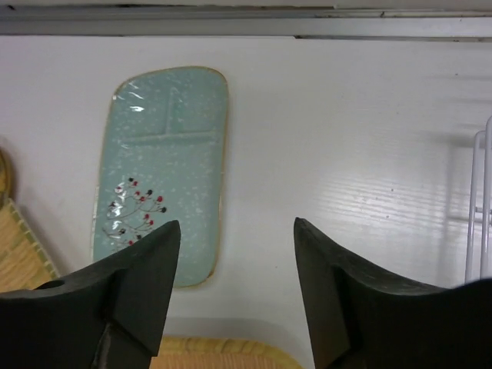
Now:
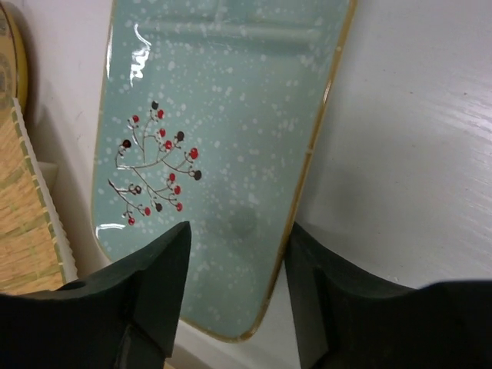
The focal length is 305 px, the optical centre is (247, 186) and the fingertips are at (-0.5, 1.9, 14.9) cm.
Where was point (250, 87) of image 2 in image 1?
[187, 159]
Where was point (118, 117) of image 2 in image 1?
[108, 189]
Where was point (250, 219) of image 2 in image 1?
[199, 221]
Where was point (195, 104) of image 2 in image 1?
[157, 173]
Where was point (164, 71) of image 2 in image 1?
[136, 160]
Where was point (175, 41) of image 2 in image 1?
[142, 145]
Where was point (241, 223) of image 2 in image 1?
[195, 225]
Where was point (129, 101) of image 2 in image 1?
[115, 179]
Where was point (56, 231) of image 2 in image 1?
[58, 275]
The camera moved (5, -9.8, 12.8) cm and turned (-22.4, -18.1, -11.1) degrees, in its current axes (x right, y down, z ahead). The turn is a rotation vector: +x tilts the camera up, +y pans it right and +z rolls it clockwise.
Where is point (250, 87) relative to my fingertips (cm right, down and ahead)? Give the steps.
Match in image 1: (187, 159)
Lens distortion: small
Corrected for the turn = (187, 159) rotated by (22.4, 18.1, 11.1) degrees = (303, 25)
Disparity in y = 25 − 87 = -62 px
Pixels from centre = 25 − 186 = -161 px
Depth = (focal length × move down − pixels from centre × move ahead) ÷ disparity = (305 × (-9.8) − (-161) × 12.8) ÷ (-62) = (-2989 − (-2060.8)) ÷ (-62) = -928.2 ÷ (-62) = 15.0 cm
Right of the camera = (x − centre x) × depth ÷ focal length = (250 − 247) × 15.0 ÷ 305 = 0.1 cm
Down from the camera = (y − centre y) × depth ÷ focal length = (87 − 186) × 15.0 ÷ 305 = -4.9 cm
From the fingertips = (right, down, depth) − fingertips = (0.1, -4.9, 15.0) − (-0.5, 1.9, 14.9) = (0.6, -6.8, 0.1) cm
Between the fingers? no
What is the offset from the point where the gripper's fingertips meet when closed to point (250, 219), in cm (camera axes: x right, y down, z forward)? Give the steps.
Match in image 1: (199, 221)
Lens distortion: small
Corrected for the turn = (199, 221) rotated by (22.4, 18.1, 11.1) degrees = (303, 98)
Disparity in y = 98 − 219 = -121 px
Pixels from centre = 98 − 186 = -88 px
Depth = (focal length × move down − pixels from centre × move ahead) ÷ disparity = (305 × (-9.8) − (-88) × 12.8) ÷ (-121) = (-2989 − (-1126.4)) ÷ (-121) = -1862.6 ÷ (-121) = 15.4 cm
Right of the camera = (x − centre x) × depth ÷ focal length = (250 − 247) × 15.4 ÷ 305 = 0.2 cm
Down from the camera = (y − centre y) × depth ÷ focal length = (219 − 186) × 15.4 ÷ 305 = 1.7 cm
From the fingertips = (right, down, depth) − fingertips = (0.2, 1.7, 15.4) − (-0.5, 1.9, 14.9) = (0.7, -0.2, 0.5) cm
Between the fingers? maybe
